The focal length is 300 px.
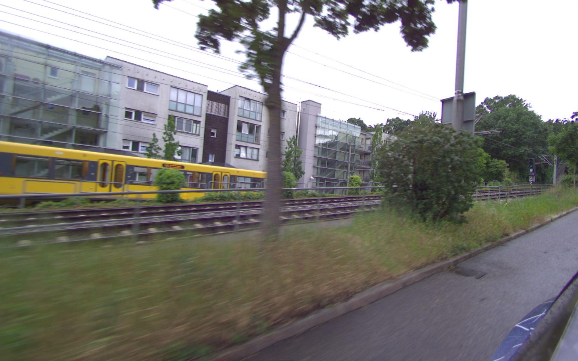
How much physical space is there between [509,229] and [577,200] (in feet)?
45.0

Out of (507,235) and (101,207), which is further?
(101,207)

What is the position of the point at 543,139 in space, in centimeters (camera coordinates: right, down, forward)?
(5183, -727, 5999)

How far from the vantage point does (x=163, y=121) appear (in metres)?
28.7

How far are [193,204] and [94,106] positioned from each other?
21.2 meters

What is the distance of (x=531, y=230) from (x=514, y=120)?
64.4m

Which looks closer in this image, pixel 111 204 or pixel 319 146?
pixel 111 204

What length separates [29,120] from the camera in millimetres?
23228

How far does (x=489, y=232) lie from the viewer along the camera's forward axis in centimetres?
722

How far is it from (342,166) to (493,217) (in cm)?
4270

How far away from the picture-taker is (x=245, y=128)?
132 feet

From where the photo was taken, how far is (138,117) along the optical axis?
27.4 metres

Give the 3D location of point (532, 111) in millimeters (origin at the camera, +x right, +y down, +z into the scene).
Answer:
(50442, -12860, 60946)

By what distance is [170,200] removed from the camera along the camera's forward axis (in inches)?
537

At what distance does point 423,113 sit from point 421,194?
76.6 meters

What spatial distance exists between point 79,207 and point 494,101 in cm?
8536

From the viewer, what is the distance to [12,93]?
22.8m

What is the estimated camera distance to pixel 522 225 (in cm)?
900

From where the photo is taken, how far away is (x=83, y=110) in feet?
88.6

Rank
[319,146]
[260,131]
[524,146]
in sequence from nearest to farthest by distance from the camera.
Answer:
[260,131]
[319,146]
[524,146]

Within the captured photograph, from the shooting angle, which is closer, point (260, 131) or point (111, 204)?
point (111, 204)

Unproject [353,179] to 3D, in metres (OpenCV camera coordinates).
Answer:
(5.14, 0.18, 22.55)

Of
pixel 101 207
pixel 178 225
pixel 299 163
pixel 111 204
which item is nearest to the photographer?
pixel 178 225
